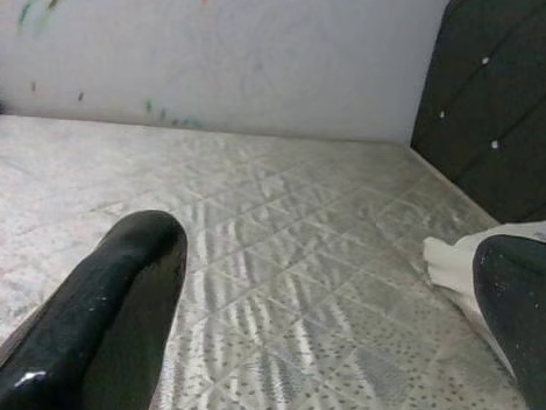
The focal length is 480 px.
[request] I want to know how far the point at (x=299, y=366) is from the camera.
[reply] about 64.1 cm
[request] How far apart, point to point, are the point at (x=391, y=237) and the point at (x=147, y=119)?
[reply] about 83.5 cm
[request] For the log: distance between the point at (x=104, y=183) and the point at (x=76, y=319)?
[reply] about 104.9 cm
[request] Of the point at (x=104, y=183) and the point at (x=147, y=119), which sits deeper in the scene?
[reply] the point at (x=147, y=119)
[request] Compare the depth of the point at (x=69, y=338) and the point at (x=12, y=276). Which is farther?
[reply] the point at (x=12, y=276)
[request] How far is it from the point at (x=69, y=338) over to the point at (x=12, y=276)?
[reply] about 78.1 cm
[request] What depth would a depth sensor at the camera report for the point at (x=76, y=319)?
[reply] about 6.6 cm
